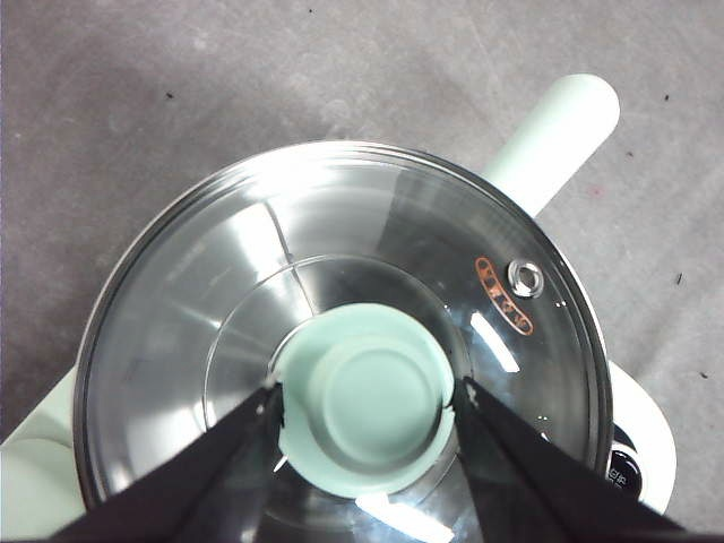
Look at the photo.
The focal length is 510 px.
- width across the knob near (369, 397): 1.5 inches
- depth at the knob near (369, 397): 4.1 inches
